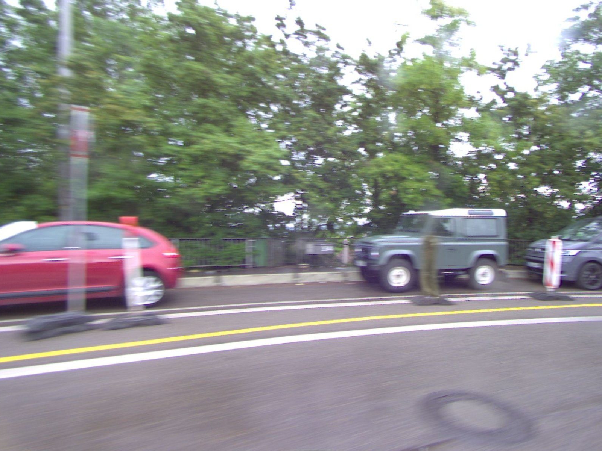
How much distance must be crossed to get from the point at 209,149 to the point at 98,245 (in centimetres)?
445

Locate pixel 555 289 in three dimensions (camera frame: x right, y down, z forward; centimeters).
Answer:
(626, 151, 884)

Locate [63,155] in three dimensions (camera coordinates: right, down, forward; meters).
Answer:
(-6.10, -1.74, 9.83)

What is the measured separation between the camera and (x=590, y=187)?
49.9 feet

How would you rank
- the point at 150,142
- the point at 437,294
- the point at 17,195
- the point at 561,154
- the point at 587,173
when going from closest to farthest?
the point at 437,294, the point at 150,142, the point at 17,195, the point at 561,154, the point at 587,173

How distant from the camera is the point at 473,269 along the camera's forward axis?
8.98 m

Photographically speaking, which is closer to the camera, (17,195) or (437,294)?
(437,294)

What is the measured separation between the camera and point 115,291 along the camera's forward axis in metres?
6.49

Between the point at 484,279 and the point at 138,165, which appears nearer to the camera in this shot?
the point at 484,279

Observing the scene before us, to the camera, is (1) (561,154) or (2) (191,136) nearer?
(2) (191,136)

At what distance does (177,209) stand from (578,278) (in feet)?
37.2

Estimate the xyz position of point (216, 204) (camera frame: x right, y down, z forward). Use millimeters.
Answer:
(-2854, -702, 12799)

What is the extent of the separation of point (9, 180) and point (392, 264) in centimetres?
1026

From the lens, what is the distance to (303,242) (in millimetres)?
14667

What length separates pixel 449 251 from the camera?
8871 mm

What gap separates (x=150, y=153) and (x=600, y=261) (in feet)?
40.0

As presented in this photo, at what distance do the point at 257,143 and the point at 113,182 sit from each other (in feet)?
13.5

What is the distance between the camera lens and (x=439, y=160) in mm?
13920

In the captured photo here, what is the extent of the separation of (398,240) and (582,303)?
12.6ft

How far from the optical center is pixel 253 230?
12270mm

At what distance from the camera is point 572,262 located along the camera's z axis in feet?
30.4

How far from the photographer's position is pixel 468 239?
29.6 ft

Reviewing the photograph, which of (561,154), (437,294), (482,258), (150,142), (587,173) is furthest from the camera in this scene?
(587,173)
